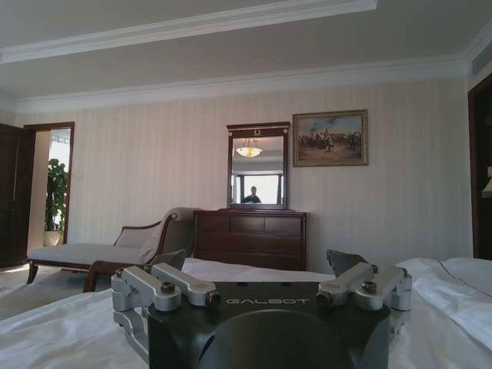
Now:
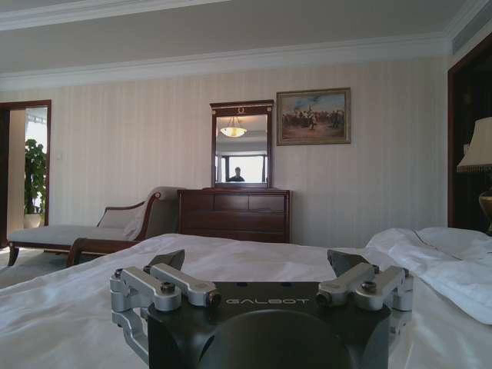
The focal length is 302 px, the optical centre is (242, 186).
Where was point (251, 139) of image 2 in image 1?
[267, 159]
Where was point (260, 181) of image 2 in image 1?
[276, 202]
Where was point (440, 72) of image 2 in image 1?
[460, 93]
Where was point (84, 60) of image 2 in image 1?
[107, 84]
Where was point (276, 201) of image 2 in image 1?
[292, 223]
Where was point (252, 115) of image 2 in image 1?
[268, 137]
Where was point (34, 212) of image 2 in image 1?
[53, 229]
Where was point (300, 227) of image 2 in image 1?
[316, 250]
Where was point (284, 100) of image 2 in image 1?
[300, 122]
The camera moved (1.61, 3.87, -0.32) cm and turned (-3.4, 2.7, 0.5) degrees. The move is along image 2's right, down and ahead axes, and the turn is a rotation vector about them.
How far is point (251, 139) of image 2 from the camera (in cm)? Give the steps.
Match in image 1: (267, 159)
Lens distortion: small
Corrected for the turn = (267, 159) rotated by (3.4, -2.7, -0.5) degrees = (253, 141)
Shift in x = 253 - 251 = 2 px, too small to triangulate
Estimated depth ~ 340.1 cm
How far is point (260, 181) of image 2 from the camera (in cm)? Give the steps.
Match in image 1: (276, 202)
Lens distortion: small
Corrected for the turn = (276, 202) rotated by (3.4, -2.7, -0.5) degrees = (262, 184)
Shift in y = 184 - 181 = 3 px, too small to triangulate
Estimated depth ~ 337.7 cm
